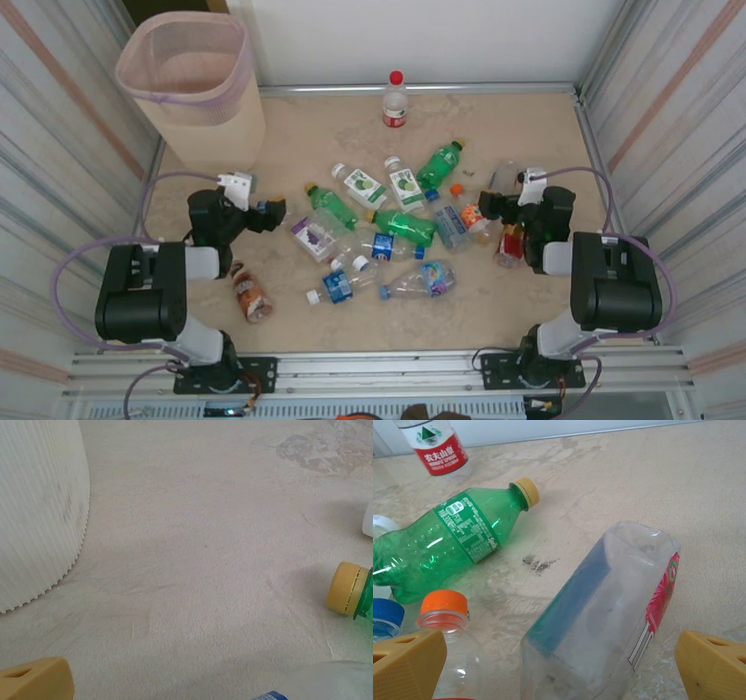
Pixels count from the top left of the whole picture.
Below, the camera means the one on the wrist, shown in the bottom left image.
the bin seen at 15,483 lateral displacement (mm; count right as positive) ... -96
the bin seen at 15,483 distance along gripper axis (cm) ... 7
